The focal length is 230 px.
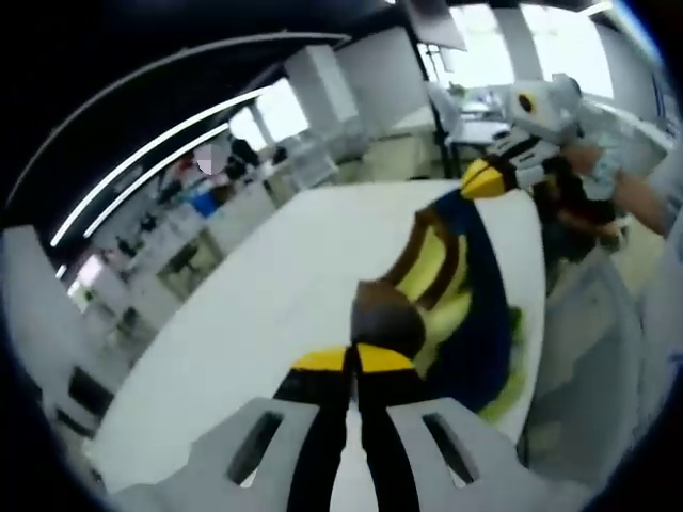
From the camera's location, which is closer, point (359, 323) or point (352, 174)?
point (359, 323)

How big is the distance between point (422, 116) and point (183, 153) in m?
6.079

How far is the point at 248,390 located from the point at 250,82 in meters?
5.704

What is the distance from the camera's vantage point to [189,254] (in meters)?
2.557

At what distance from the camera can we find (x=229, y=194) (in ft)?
7.217

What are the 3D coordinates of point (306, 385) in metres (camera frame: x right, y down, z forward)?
(-0.016, 0.049, 0.071)

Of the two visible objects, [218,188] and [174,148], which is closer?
[218,188]

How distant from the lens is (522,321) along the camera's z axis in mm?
316

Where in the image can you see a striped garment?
[442, 283]

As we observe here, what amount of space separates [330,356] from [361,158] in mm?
3653

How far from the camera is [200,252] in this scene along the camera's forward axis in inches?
110.47

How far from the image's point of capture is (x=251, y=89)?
13.488 ft

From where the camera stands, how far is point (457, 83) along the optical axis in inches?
93.48

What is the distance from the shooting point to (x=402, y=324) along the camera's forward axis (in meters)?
0.140

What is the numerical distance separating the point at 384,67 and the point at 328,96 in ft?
4.717

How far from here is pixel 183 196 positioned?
450.1 cm

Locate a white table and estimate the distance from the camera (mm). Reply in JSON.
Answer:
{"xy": [278, 287], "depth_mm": 666}

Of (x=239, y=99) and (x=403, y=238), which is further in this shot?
(x=239, y=99)

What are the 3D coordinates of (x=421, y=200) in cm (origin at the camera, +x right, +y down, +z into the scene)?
(24.8, -17.7, 76.0)
